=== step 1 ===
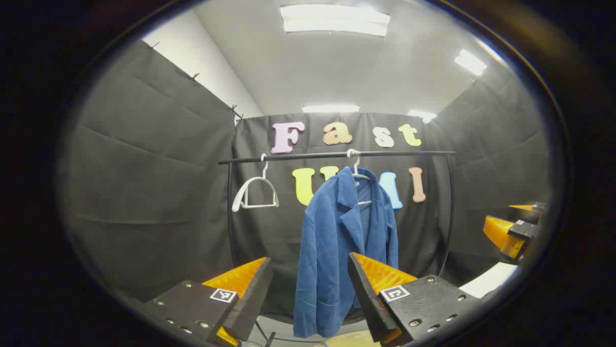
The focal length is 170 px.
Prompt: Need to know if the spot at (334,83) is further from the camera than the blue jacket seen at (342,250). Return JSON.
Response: {"estimate": true}

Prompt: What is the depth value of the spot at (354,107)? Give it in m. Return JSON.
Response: {"estimate_m": 2.732}

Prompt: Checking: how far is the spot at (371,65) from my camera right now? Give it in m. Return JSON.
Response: {"estimate_m": 1.635}

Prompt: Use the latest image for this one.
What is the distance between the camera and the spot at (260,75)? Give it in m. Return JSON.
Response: {"estimate_m": 1.911}

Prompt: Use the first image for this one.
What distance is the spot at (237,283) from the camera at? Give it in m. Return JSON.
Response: {"estimate_m": 0.084}

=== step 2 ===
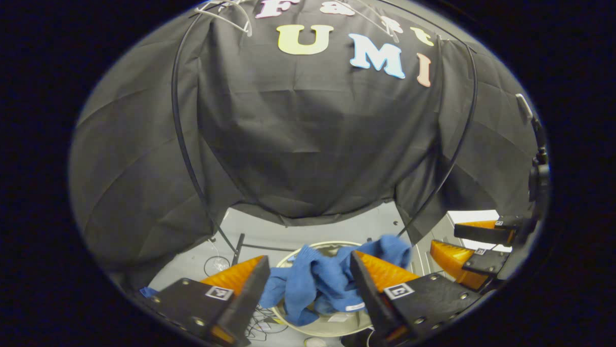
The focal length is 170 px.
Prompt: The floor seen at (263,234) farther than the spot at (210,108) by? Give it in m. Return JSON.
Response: {"estimate_m": 0.294}

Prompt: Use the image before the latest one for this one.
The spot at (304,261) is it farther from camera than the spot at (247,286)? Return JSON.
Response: {"estimate": true}

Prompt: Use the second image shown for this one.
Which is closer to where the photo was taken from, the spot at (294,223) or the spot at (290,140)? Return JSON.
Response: {"estimate": "spot at (290,140)"}

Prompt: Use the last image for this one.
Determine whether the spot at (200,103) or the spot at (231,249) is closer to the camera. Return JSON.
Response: {"estimate": "spot at (200,103)"}

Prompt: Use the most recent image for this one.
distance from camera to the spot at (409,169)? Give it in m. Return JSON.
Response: {"estimate_m": 0.754}

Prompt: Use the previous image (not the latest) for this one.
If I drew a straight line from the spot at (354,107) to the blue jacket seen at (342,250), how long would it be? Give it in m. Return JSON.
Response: {"estimate_m": 2.968}

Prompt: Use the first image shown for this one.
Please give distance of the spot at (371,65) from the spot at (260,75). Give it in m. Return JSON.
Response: {"estimate_m": 1.620}

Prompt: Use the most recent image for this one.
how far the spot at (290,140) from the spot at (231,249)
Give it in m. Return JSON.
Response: {"estimate_m": 0.700}

